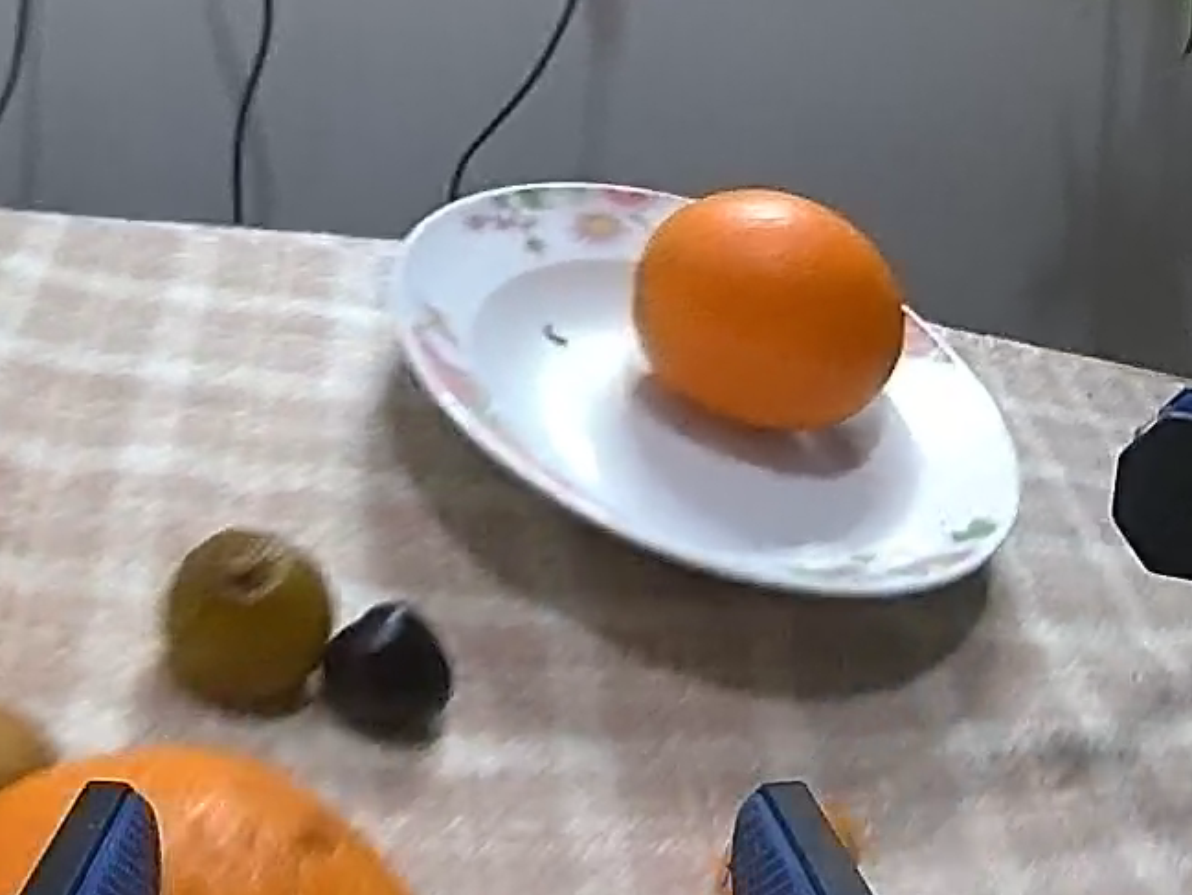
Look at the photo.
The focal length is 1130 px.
Query: Would a gripper starting at the right edge of the image have less or more risk of hitting the green fruit seen at column 248, row 611 than one at the left edge?
Result: less
Query: Where, left or right, would the green fruit seen at column 248, row 611 be in a left-right mirrored copy of the picture?
Result: right
